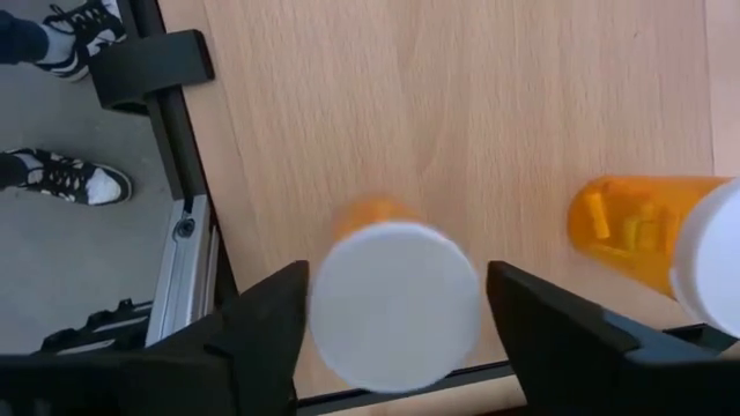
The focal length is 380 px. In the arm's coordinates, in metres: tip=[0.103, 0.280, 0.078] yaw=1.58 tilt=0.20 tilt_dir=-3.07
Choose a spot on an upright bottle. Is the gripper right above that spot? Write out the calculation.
Upright bottle: at (393, 303)
Where the gripper would land: (403, 274)
Gap right in the image ≈ -0.004 m
Gap up in the image ≈ -0.002 m
Image right, in the arm's axes = (cos(yaw), sin(yaw)) = (cos(1.58), sin(1.58)) = (-0.009, 1.000)
Image up, in the arm's axes = (-sin(yaw), cos(yaw)) = (-1.000, -0.009)
Move = gap right × image right + gap up × image up = -0.004 × (-0.009, 1.000) + (-0.002) × (-1.000, -0.009) = (0.002, -0.004) m
Goal = tip + move = (0.103, 0.280) + (0.002, -0.004) = (0.105, 0.276) m
Length of the move = √(0.002² + (-0.004)²) = 0.004 m
Lined up (within 0.02 m)? 0.004 < 0.02, so yes
